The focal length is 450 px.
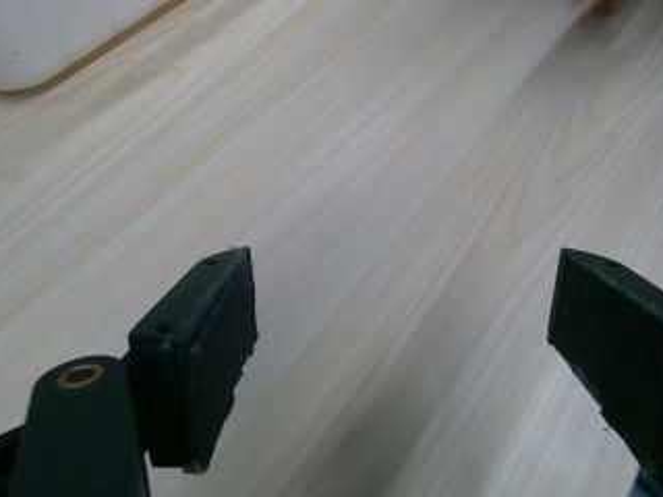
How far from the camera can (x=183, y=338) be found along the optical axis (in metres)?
0.068

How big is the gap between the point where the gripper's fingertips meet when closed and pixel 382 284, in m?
0.050

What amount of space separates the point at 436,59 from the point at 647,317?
0.184 m

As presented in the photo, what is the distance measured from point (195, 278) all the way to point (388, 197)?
10.8 cm

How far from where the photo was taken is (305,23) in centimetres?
23.1

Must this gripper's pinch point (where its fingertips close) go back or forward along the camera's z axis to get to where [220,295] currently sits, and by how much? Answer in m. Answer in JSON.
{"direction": "back", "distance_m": 0.029}

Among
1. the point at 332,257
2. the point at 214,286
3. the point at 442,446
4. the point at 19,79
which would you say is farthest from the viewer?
the point at 19,79

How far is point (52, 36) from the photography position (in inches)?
7.47

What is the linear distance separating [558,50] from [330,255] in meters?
0.168

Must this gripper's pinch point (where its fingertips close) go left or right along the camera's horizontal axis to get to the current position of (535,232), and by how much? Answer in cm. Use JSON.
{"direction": "right", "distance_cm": 6.2}

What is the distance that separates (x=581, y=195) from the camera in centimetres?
18.0

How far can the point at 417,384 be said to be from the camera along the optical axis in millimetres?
144

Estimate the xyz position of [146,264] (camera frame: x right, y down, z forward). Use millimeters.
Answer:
(-66, 6, 166)

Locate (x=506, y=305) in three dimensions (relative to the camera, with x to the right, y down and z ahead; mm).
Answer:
(63, 21, 157)

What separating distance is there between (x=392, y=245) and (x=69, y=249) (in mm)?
118

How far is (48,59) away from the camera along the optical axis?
194 millimetres

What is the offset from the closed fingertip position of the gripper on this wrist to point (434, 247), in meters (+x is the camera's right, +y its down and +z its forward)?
(0.021, -0.007, 0.057)

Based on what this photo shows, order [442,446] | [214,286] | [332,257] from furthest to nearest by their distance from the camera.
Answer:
[332,257] > [442,446] > [214,286]

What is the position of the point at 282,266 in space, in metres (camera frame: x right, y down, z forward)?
(-0.017, 0.006, 0.165)

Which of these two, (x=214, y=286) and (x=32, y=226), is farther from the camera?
(x=32, y=226)

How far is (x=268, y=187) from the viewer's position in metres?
0.182

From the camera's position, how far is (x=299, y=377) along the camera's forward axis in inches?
5.75

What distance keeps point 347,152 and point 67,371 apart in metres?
0.143

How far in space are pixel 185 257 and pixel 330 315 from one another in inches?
2.26

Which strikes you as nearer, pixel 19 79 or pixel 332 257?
pixel 332 257

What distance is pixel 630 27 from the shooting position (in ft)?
0.767

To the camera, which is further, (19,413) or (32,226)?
(32,226)
